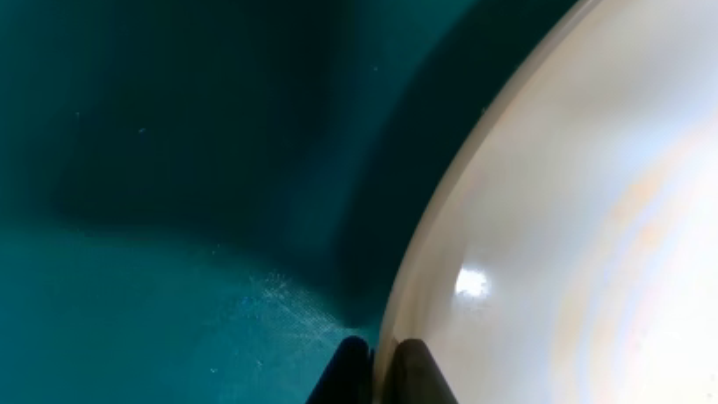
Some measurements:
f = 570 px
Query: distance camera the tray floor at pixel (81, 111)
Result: 8.6 cm
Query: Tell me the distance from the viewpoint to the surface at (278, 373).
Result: 11.0 cm
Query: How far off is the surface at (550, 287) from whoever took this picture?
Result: 10.0 cm
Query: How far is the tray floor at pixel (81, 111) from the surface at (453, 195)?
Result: 5.8 cm
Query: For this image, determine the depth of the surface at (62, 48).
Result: 8.2 cm
